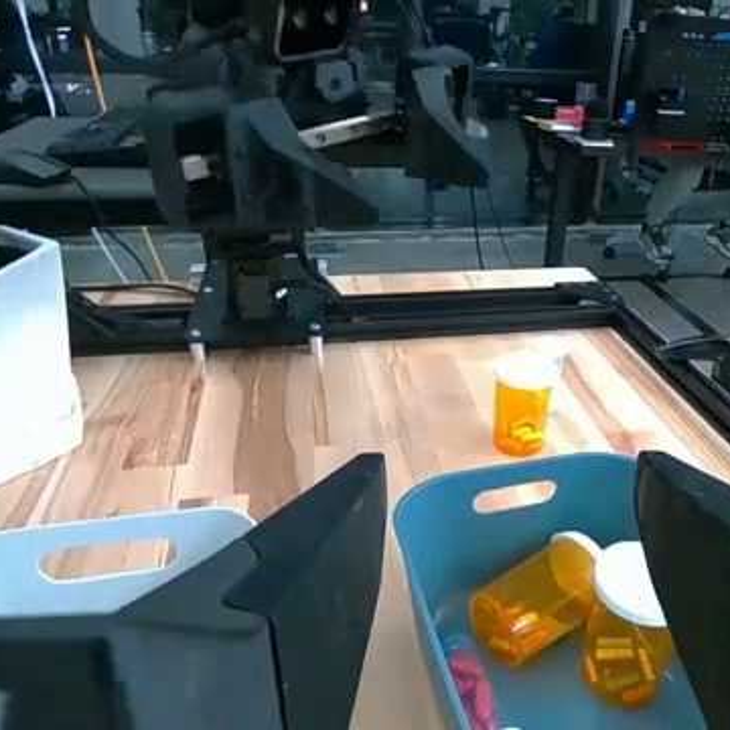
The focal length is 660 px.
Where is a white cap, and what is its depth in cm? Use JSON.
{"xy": [621, 578], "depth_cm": 29.4}
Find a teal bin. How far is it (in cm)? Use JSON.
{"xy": [459, 544], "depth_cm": 34.6}
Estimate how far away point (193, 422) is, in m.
0.506
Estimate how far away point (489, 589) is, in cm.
33.4
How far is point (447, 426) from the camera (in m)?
0.520
